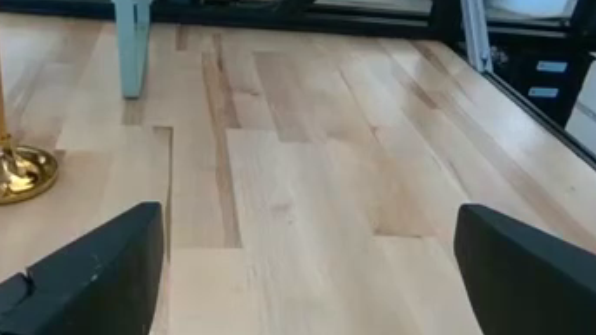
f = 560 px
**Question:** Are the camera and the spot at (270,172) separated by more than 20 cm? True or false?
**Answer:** True

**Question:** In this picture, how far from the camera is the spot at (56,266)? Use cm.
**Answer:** Approximately 7.5 cm.

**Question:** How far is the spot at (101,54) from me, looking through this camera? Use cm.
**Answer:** Roughly 55.3 cm from the viewpoint.

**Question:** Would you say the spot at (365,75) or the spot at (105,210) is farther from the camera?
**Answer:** The spot at (365,75) is more distant.

